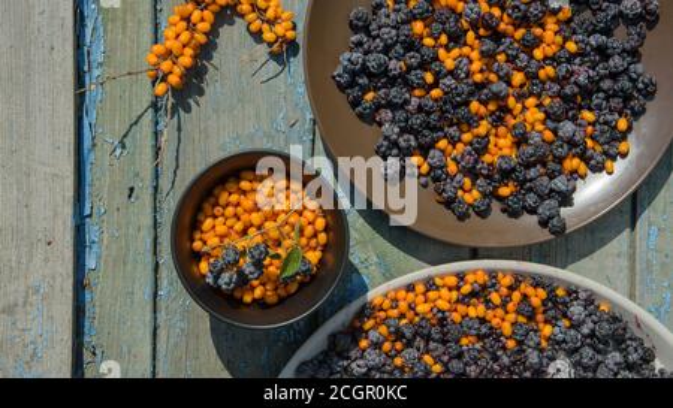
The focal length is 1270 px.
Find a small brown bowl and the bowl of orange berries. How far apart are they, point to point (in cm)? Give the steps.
Small brown bowl: pixel (229, 304), depth: about 84.4 cm
Bowl of orange berries: pixel (259, 239), depth: about 84.2 cm
Gap in the image plane: about 4.7 cm
Depth gap = 84.4 - 84.2 = 0.2 cm
Straight-line distance = sqrt(gap in the image plane^2 + depth gap^2) = sqrt(4.7^2 + 0.2^2) = 4.7 cm
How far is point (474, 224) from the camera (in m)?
0.875
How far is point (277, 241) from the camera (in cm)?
84.6
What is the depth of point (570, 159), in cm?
87.1
